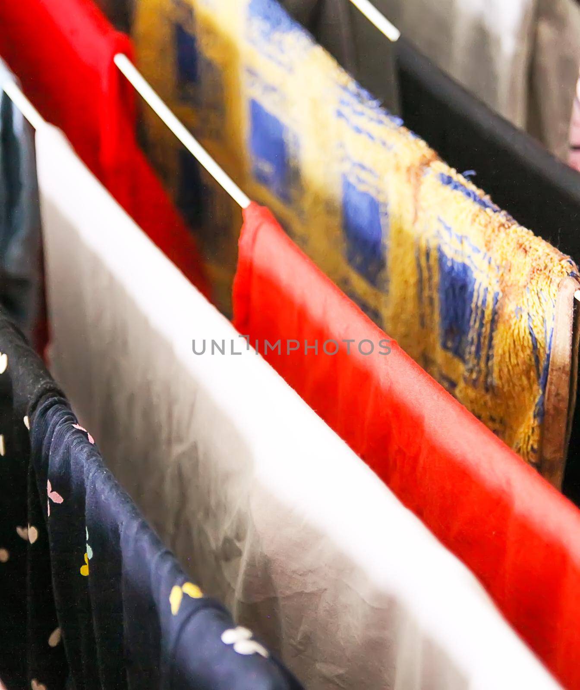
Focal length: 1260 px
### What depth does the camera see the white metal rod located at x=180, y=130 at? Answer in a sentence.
The camera is 44.3cm from the white metal rod located at x=180, y=130.

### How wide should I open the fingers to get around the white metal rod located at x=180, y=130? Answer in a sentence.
That'd be about 0.4cm.

